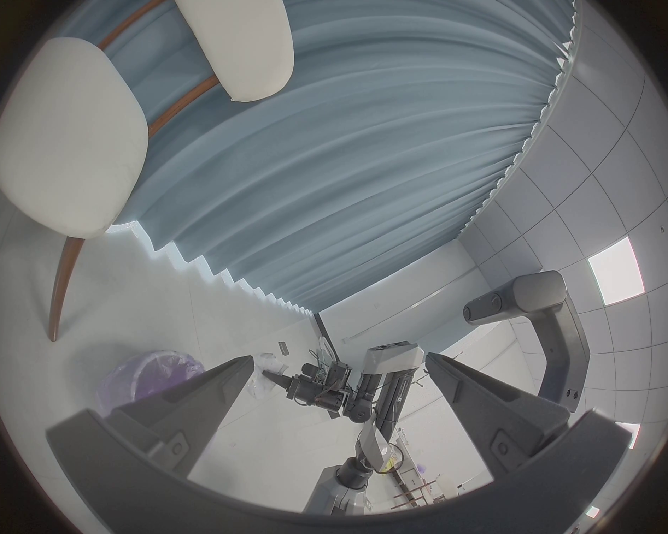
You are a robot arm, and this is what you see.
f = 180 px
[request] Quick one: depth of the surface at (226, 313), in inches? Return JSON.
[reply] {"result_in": 36.2}
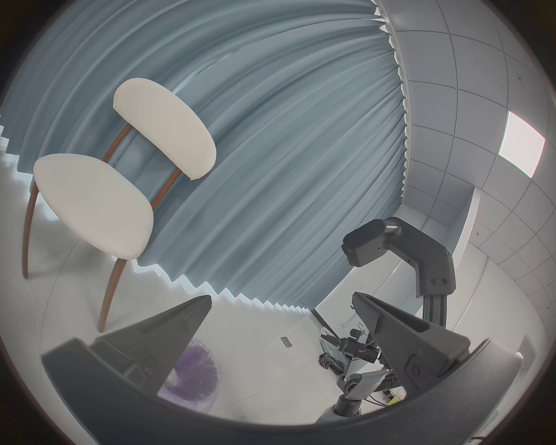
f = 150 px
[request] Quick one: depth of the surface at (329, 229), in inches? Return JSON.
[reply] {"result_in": 57.1}
